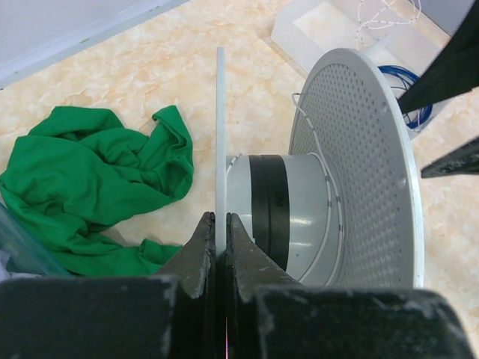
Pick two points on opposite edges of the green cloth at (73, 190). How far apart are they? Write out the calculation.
Real size ~ 20.6 cm
Opposite edges: (1, 191), (188, 190)
Size in the image = sqrt((188 - 1)**2 + (191 - 190)**2) = 187 px
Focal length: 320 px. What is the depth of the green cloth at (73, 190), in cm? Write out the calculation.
Depth = focal length * real size / size in the image = 320 * 20.6 / 187 = 35.3 cm
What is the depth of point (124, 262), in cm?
38.2
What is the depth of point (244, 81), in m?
0.524
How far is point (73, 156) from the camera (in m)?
0.381
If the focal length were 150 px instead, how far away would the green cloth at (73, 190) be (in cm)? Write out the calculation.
Depth = focal length * real size / size in the image = 150 * 20.6 / 187 = 16.5 cm
